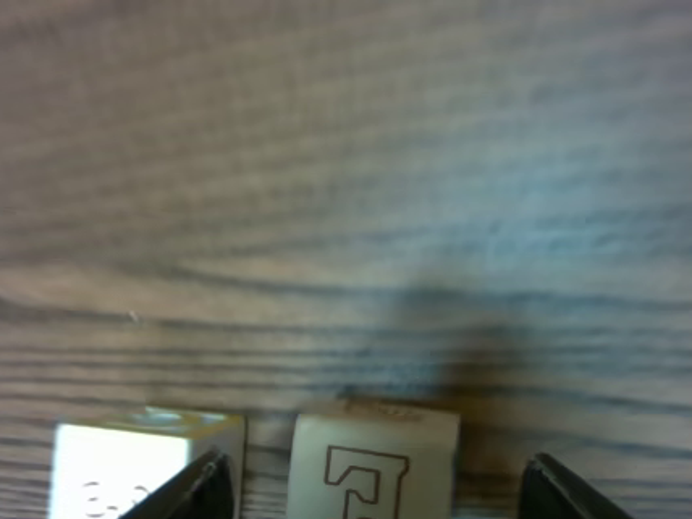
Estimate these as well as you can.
1. Please report the up or down distance, in the wrist camera image, between the gripper's pointing line and the block at pixel (372, 447). Use mm. Return JSON. Positive means down.
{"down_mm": -5}
